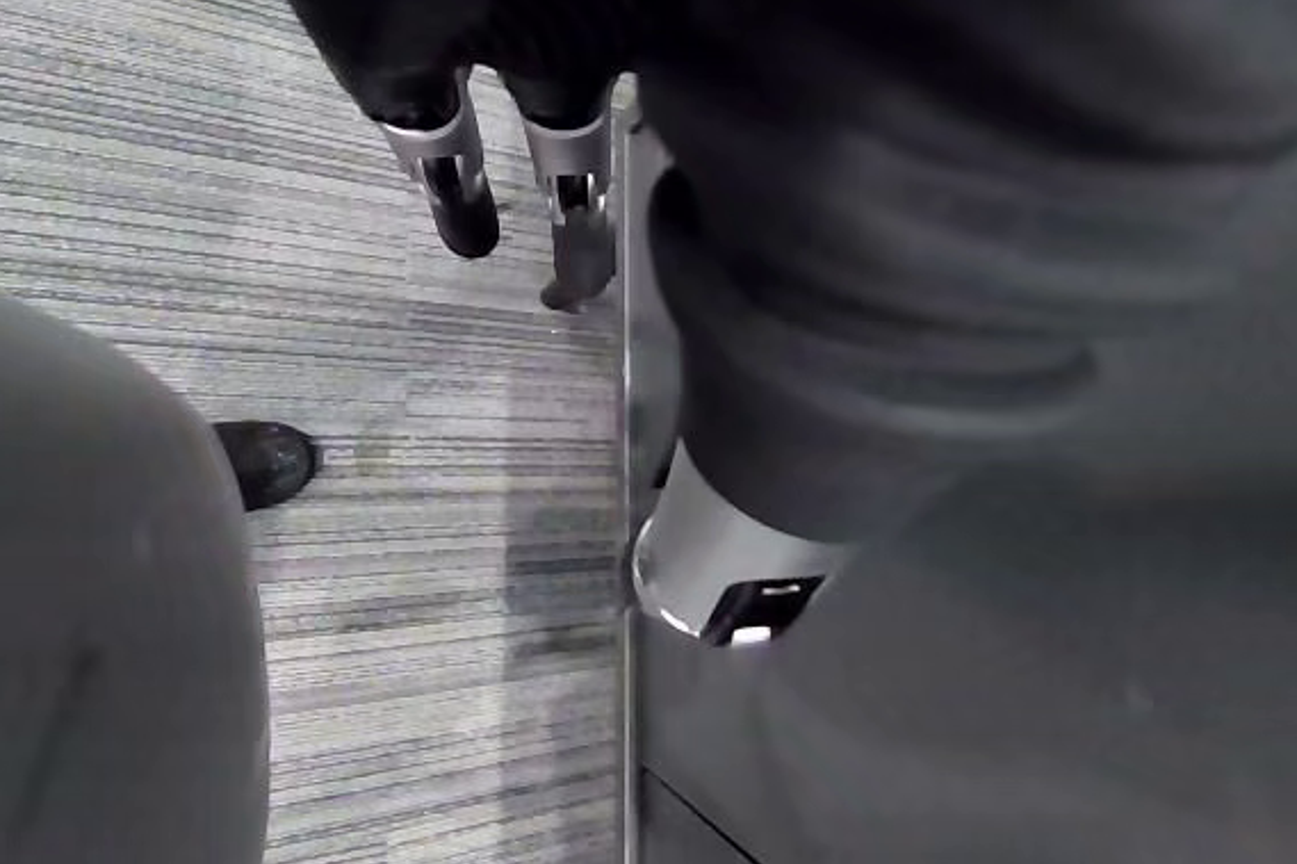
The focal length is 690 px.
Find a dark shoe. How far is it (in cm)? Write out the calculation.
Location: (270, 454)
Opposite edges: (259, 423), (289, 497)
Span in pixels = √((289 − 259)² + (497 − 423)²) = 80 px
True span ≈ 5.7 cm
Distance = focal length × true span ÷ span in pixels = 690 × 5.7 ÷ 80 = 49.2 cm
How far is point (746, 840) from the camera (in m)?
0.320
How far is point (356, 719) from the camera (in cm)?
53.2
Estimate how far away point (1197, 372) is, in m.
0.157
